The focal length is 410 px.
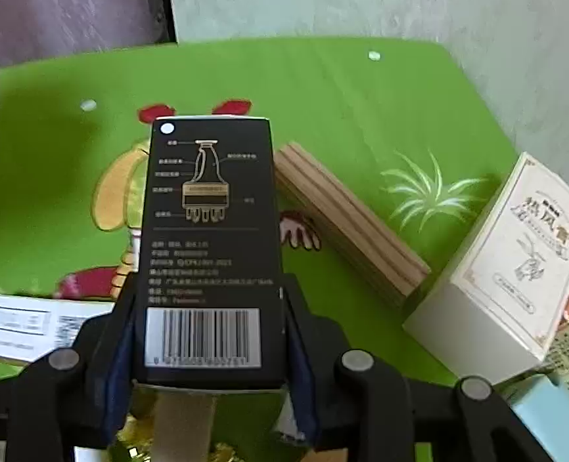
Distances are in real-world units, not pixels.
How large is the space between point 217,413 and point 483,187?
0.198 m

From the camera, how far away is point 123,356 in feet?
0.275

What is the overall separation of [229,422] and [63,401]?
0.104 m

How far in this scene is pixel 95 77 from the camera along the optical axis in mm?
256

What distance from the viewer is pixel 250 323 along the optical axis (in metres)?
0.100

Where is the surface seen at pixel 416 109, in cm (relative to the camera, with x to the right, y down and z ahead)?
(9.5, -8.1, 26.3)

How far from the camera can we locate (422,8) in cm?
28.7

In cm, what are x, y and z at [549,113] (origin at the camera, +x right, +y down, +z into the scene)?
(18.1, -7.0, 22.0)

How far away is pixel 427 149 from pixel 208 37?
184 mm

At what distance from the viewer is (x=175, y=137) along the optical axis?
118 millimetres

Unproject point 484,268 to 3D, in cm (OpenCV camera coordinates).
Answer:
(7.9, 1.6, 14.5)

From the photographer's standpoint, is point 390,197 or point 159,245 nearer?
point 159,245

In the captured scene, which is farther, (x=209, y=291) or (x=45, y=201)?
(x=45, y=201)

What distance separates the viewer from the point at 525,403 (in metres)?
0.139

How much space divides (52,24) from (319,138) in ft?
1.388

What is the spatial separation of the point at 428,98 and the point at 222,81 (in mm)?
149

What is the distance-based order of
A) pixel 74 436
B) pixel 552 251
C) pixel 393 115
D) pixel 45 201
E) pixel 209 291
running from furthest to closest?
pixel 393 115, pixel 45 201, pixel 552 251, pixel 209 291, pixel 74 436

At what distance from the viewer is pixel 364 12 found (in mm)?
287

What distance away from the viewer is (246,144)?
121 mm

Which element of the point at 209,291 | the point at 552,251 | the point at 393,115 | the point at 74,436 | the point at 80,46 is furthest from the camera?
the point at 80,46

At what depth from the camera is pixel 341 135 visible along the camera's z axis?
0.243 meters

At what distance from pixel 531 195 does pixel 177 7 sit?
0.262 meters

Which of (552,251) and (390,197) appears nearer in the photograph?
(552,251)
